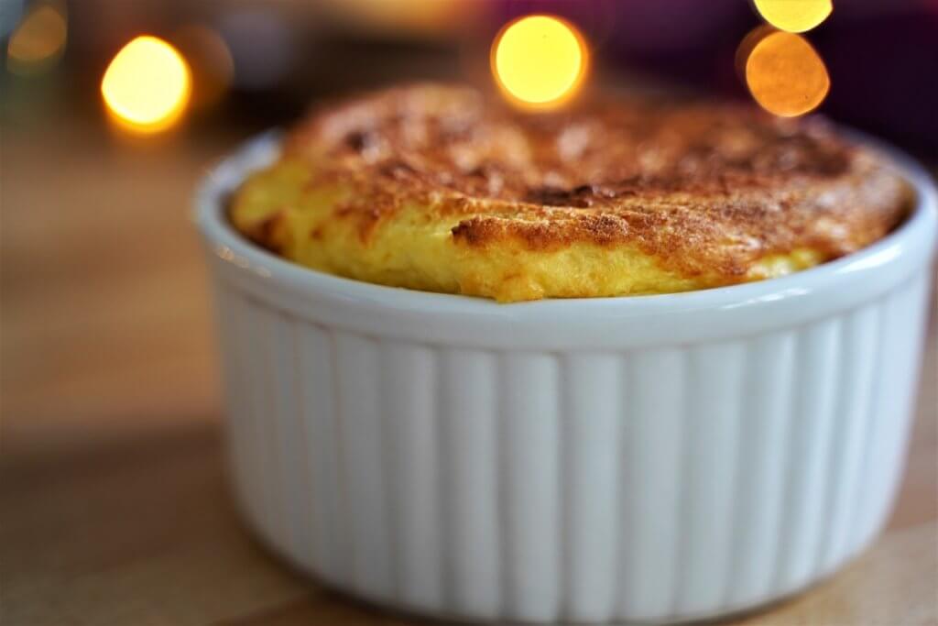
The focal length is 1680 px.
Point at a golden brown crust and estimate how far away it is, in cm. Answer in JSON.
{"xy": [597, 180], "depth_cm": 21.9}
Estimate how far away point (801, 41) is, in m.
0.312
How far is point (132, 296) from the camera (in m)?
0.290
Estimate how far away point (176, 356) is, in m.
0.268
